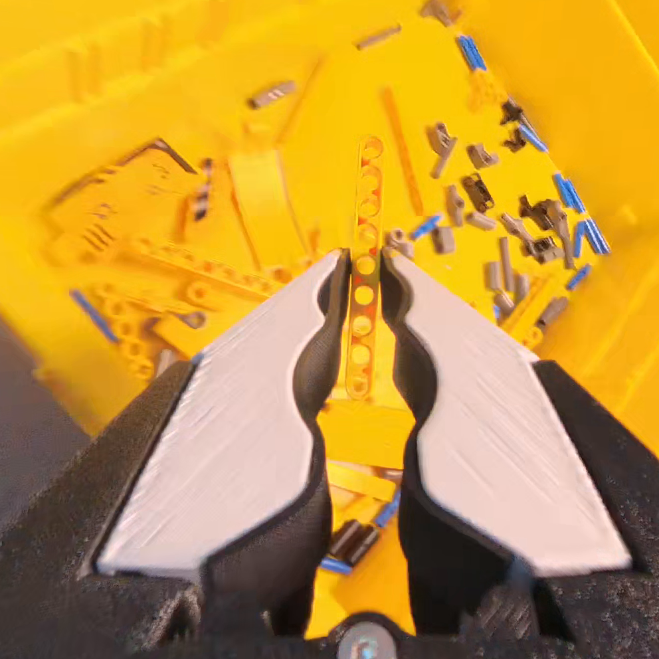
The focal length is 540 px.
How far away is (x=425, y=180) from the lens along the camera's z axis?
0.269 metres

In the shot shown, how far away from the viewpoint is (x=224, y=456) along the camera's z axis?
0.260ft

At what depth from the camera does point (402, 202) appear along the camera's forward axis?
0.262m

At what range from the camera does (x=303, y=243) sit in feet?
0.773

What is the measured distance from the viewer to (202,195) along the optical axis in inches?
8.56

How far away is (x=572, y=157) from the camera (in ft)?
0.999

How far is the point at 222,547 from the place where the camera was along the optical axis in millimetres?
67

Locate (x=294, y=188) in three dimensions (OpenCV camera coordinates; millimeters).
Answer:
(-15, -64, 239)

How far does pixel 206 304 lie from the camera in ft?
0.700

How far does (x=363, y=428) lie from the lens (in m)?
0.224

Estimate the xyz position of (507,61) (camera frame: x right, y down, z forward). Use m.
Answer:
(0.103, -0.156, 0.295)

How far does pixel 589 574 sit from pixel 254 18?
7.65 inches

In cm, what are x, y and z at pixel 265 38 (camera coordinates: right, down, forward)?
(-2.4, -11.2, 20.3)

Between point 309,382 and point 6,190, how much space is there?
0.133m
